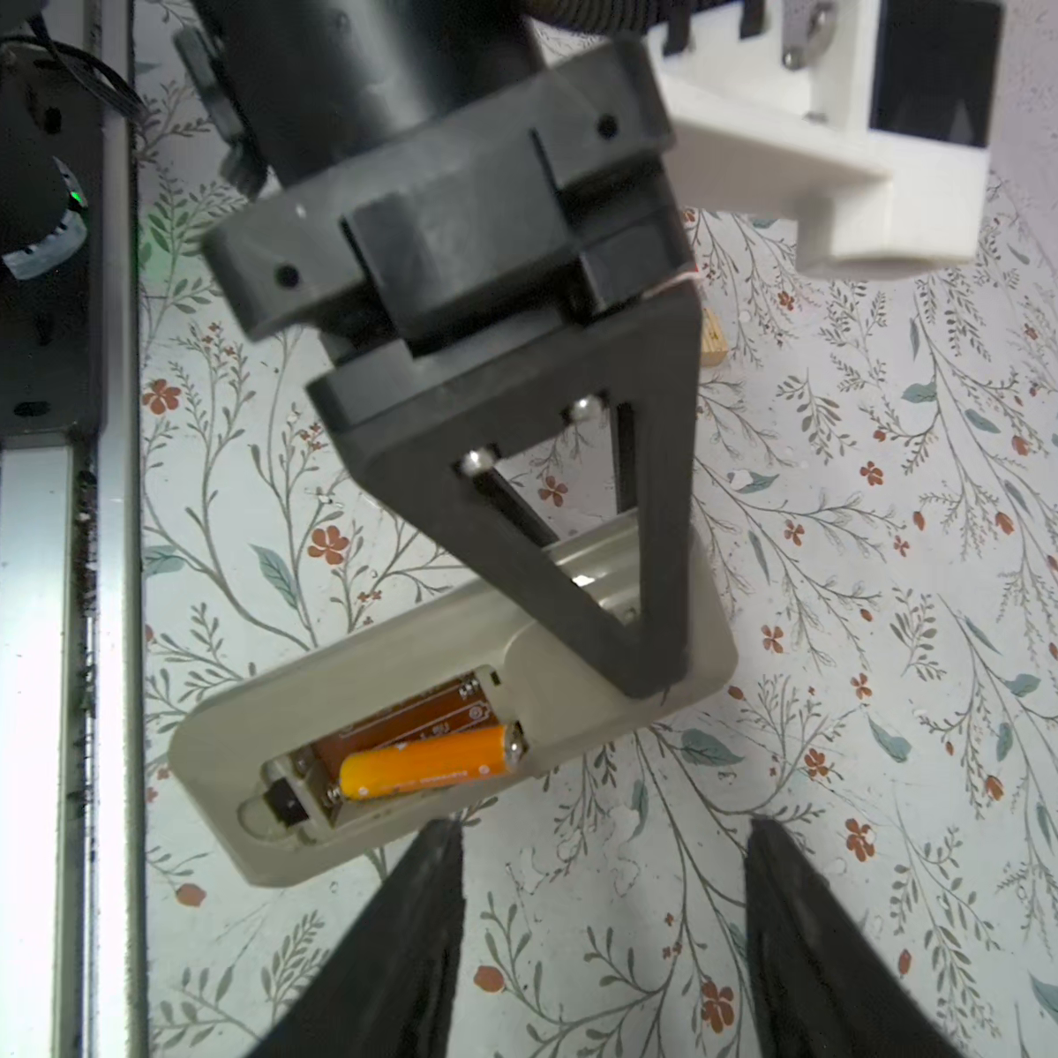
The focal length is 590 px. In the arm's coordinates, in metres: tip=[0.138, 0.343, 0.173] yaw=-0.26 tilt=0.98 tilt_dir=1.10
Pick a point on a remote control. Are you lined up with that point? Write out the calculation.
Remote control: pixel (396, 656)
Where the gripper would land if lowered vertically: (477, 847)
Offset right in the picture: about -0.036 m
Offset up in the picture: about 0.036 m
Picture right, in the arm's axes = (cos(yaw), sin(yaw)) = (cos(-0.26), sin(-0.26)) = (0.966, -0.257)
Picture up, in the arm's axes = (-sin(yaw), cos(yaw)) = (0.257, 0.966)
Move = offset right * picture right + offset up * picture up = -0.036 * (0.966, -0.257) + 0.036 * (0.257, 0.966) = (-0.026, 0.044) m
Goal = tip + move = (0.138, 0.343) + (-0.026, 0.044) = (0.112, 0.387) m
Length of the move = sqrt((-0.026)^2 + 0.044^2) = 0.051 m
Lined up (within 0.02 m)? 0.051 >= 0.02, so no
